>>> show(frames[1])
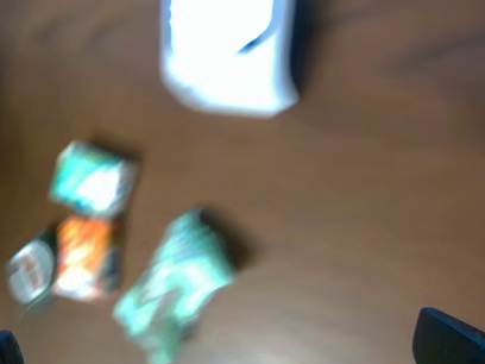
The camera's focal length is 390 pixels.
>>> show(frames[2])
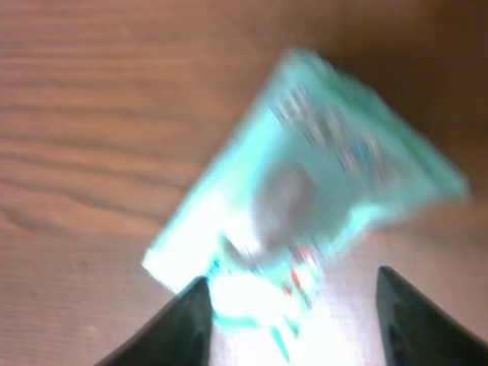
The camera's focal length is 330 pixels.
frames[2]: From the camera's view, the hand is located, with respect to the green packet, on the left.
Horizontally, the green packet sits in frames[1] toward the left.
